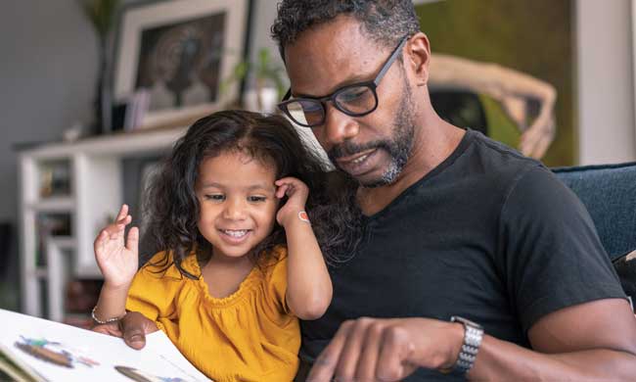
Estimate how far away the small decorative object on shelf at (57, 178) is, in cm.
465.2
